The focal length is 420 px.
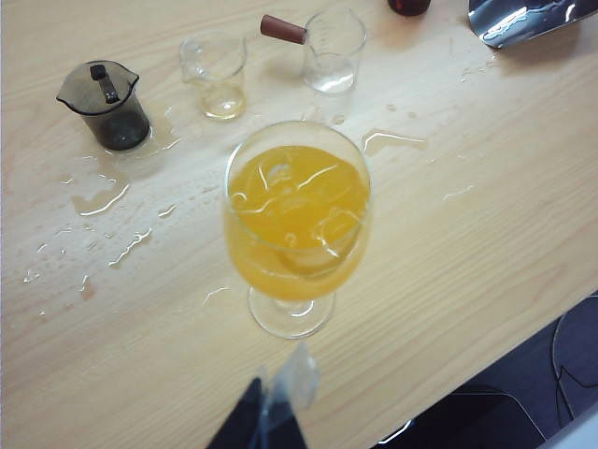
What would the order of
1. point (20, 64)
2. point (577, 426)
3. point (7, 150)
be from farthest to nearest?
point (20, 64) > point (7, 150) > point (577, 426)

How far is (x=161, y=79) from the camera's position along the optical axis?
1.464ft

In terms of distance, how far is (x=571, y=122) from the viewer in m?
0.45

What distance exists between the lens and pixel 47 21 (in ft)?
1.54

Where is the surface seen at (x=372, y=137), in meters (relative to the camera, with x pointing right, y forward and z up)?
(0.066, 0.430, 0.090)

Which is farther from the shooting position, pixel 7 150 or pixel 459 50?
pixel 459 50

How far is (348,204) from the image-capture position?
195 mm

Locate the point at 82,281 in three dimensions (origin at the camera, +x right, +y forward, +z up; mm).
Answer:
(-189, 359, -47)

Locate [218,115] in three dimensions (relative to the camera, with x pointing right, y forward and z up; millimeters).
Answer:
(-90, 429, 111)

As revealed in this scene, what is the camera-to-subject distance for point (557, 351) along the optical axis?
3.317ft

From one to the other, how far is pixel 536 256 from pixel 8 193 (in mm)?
482

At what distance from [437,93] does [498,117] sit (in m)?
0.07

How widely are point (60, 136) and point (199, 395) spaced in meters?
0.28

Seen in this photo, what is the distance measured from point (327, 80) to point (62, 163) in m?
0.28

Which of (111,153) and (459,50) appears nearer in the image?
(111,153)

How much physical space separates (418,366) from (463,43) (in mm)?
361

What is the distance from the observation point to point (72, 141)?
411 millimetres

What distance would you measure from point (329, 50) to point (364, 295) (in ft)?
0.91

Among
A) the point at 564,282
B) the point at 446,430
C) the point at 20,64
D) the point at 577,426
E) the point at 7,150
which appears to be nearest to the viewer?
the point at 577,426

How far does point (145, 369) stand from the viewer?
33.3 cm

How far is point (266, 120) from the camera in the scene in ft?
1.42

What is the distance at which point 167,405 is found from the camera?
12.76 inches

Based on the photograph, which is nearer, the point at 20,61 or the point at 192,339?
the point at 192,339
